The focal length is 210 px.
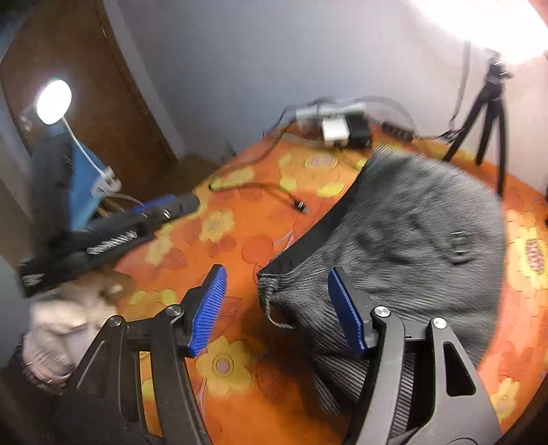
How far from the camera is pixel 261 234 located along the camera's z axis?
0.267 m

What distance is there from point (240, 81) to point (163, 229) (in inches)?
19.72

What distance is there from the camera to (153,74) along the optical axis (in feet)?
3.035

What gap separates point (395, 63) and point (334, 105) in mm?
146

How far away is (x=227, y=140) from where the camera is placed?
896 millimetres

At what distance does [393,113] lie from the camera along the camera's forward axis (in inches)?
12.55

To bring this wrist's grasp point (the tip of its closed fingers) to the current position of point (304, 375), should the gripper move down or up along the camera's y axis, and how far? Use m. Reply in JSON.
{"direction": "down", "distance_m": 0.097}

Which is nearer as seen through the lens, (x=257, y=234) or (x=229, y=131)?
(x=257, y=234)

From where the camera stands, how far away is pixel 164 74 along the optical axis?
2.763 ft

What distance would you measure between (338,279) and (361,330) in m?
0.036

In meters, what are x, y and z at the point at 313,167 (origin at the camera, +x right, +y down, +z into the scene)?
(0.063, -0.082, 0.334)

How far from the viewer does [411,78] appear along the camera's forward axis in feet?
0.804

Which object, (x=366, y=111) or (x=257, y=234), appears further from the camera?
(x=366, y=111)

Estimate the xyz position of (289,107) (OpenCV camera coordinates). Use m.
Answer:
(0.039, -0.294, 0.513)

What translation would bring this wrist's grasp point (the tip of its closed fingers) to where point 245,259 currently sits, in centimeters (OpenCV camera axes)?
(-3.6, 1.4, 11.6)

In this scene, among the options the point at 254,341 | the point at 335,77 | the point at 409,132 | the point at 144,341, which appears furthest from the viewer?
the point at 335,77

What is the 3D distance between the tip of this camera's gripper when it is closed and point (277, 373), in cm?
10.1

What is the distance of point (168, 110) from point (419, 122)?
139.3 centimetres

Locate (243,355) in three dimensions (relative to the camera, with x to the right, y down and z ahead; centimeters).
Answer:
(-2.9, 12.9, 16.5)

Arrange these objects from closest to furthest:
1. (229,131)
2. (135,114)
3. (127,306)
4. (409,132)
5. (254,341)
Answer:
(254,341), (127,306), (409,132), (229,131), (135,114)

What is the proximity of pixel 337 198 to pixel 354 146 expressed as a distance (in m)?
0.120

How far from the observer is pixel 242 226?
11.34 inches

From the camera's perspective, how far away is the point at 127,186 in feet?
4.022

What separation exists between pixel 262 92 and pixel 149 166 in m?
1.175

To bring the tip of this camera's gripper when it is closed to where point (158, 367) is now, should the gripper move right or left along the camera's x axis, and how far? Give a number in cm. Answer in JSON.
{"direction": "left", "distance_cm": 3.6}

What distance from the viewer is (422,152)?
0.281m

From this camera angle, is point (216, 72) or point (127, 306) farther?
point (216, 72)
